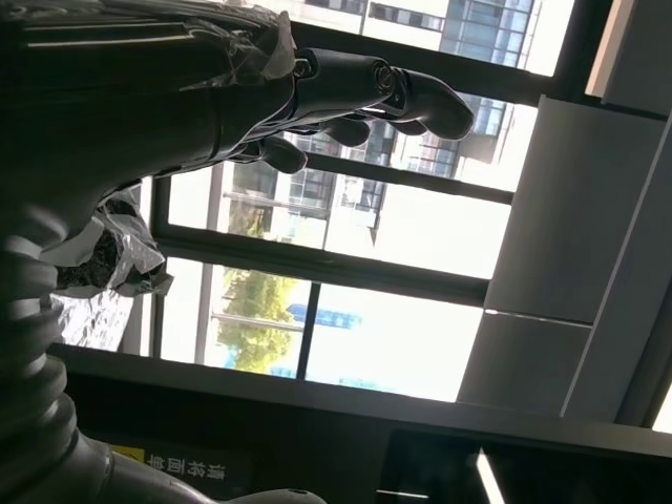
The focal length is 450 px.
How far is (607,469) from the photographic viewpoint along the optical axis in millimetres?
324

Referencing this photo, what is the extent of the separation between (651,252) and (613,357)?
53.8cm

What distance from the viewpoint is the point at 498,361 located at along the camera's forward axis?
2.256 m

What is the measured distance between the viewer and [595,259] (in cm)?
206.1

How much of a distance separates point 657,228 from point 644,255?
133 mm

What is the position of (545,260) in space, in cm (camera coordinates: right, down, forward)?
(99.5, 4.2, 209.1)

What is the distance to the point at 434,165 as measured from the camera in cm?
216.9

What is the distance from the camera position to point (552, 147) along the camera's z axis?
1.954 meters

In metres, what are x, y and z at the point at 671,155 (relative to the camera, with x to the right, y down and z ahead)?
(1.425, -0.408, 1.829)

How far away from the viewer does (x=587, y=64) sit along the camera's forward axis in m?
1.940

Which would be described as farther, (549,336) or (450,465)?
(549,336)

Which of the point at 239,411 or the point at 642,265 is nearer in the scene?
the point at 239,411

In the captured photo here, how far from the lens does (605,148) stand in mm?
1931

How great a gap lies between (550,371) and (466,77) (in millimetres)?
1501

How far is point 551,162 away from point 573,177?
126mm

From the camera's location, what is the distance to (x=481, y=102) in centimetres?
206.2

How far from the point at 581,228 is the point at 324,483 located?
2063 mm

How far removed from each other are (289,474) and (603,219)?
2120mm

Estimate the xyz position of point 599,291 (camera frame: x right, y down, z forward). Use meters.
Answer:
(1.264, 0.189, 2.100)

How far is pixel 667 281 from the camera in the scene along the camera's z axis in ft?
6.509

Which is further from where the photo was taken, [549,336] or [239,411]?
[549,336]
